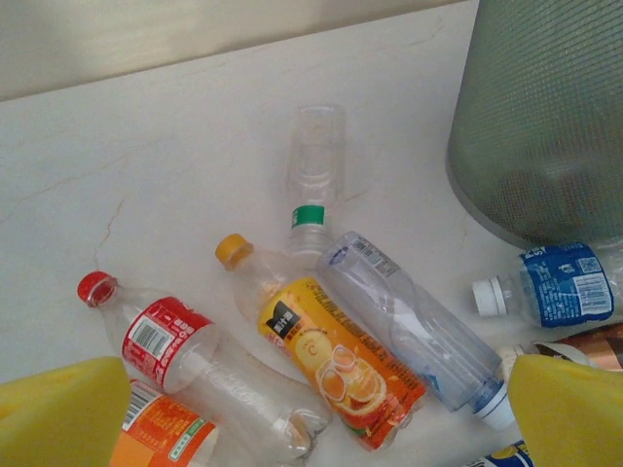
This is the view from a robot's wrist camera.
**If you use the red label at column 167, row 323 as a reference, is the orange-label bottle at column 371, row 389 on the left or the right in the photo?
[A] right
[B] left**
A

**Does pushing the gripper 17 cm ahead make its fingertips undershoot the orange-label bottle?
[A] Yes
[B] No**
B

